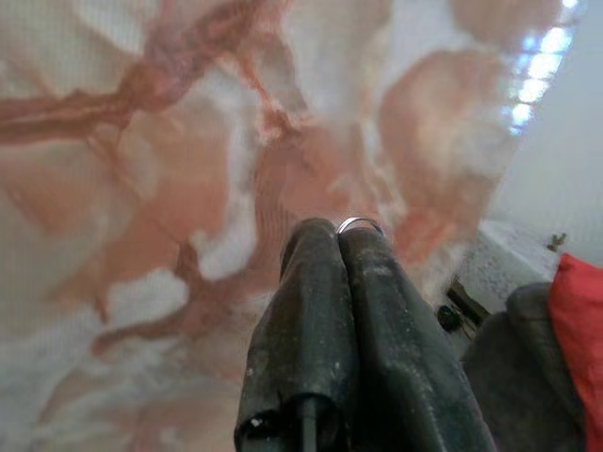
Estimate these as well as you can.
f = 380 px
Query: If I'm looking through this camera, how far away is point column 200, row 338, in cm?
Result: about 15.6 cm
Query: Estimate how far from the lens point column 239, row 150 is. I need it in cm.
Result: about 12.4 cm
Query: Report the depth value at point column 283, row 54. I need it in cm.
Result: about 11.5 cm
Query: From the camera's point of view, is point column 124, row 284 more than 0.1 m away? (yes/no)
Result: yes
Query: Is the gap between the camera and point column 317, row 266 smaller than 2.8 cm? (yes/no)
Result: no
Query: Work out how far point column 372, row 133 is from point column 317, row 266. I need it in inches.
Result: about 3.5 in
